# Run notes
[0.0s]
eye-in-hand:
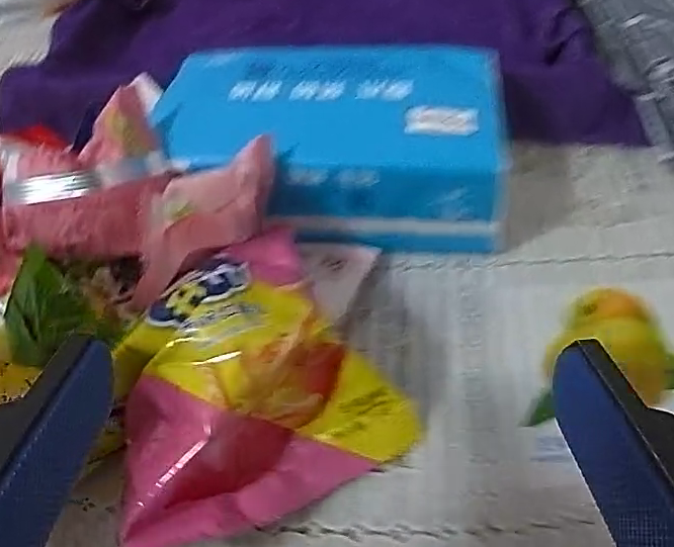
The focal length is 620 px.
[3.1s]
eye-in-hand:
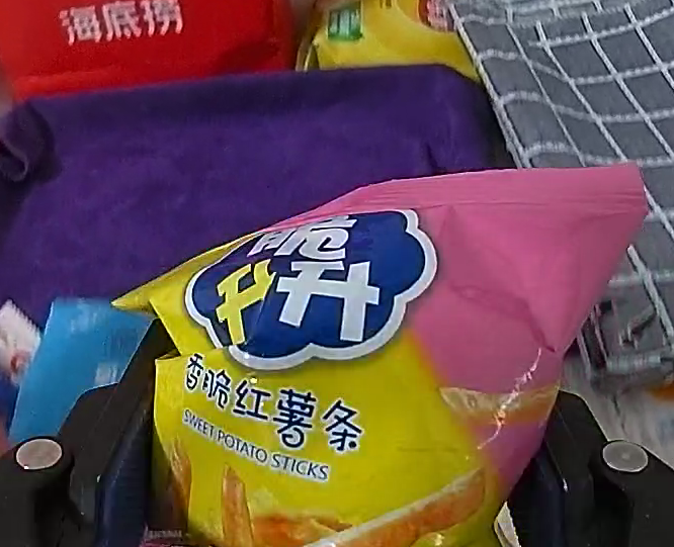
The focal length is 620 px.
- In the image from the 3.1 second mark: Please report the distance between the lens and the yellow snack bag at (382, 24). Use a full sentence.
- The yellow snack bag at (382, 24) appears at a camera distance of 17.0 inches.
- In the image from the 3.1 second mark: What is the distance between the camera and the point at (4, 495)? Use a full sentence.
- Measured from the camera, the point at (4, 495) is 2.7 inches away.
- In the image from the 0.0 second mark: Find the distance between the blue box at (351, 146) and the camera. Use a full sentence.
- The blue box at (351, 146) sits 9.3 inches from the camera.
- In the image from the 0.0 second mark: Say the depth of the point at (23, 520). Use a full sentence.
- The range from the camera to the point at (23, 520) is 2.9 inches.
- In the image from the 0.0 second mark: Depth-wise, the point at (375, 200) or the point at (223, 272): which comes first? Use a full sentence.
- Depth-wise, of the point at (375, 200) and the point at (223, 272), the nearer is the point at (223, 272).
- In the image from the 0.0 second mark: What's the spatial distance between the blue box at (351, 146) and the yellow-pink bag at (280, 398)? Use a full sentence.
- The real-world distance between the blue box at (351, 146) and the yellow-pink bag at (280, 398) is approximately 4.1 inches.
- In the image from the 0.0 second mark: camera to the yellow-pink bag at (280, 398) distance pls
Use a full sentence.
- The yellow-pink bag at (280, 398) lies at roughly 7.3 inches from the camera.
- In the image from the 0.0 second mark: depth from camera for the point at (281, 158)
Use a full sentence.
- The camera sees the point at (281, 158) at a depth of 9.4 inches.
